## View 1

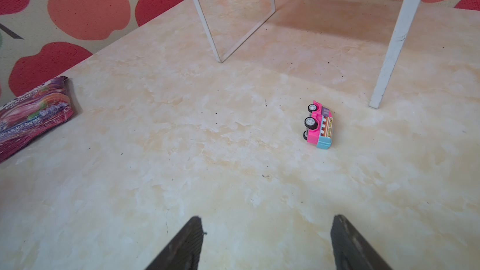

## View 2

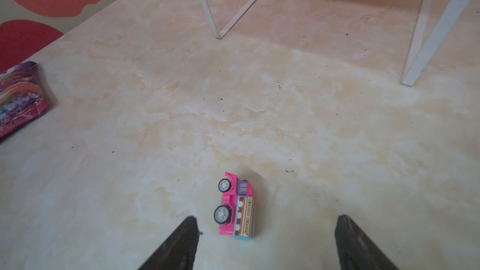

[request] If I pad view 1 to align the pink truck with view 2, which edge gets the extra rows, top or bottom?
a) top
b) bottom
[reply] a) top
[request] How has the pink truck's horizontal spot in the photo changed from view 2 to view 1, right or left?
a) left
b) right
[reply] b) right
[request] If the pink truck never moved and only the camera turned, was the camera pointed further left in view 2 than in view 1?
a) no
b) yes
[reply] a) no
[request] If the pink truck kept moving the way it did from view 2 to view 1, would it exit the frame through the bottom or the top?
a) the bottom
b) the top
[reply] b) the top
